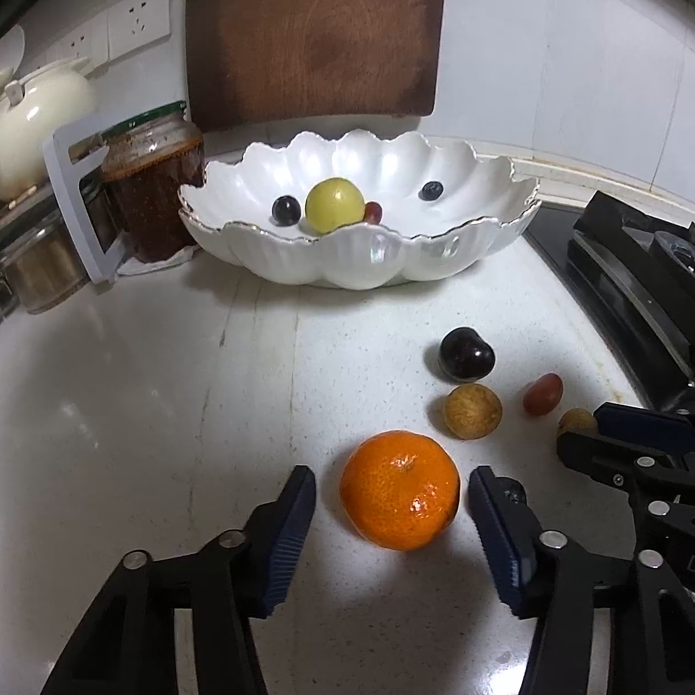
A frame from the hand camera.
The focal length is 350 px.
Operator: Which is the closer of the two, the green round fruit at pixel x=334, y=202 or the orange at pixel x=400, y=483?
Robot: The orange is closest.
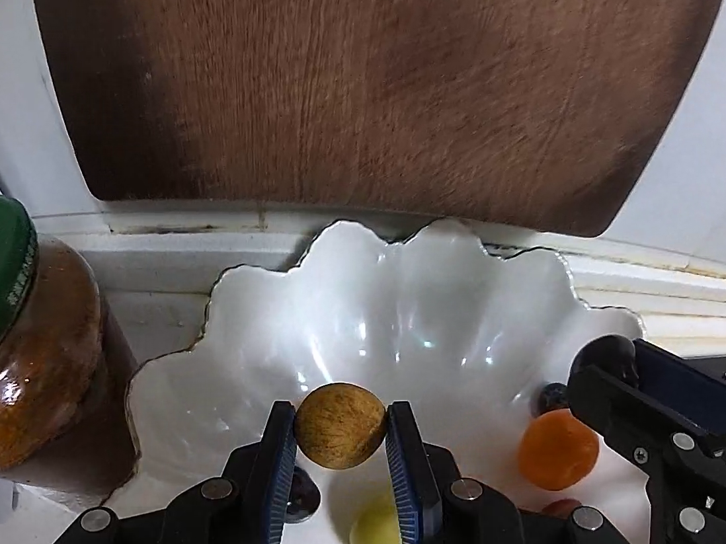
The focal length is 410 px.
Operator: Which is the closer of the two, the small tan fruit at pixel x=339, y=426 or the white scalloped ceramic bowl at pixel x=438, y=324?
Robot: The small tan fruit is closest.
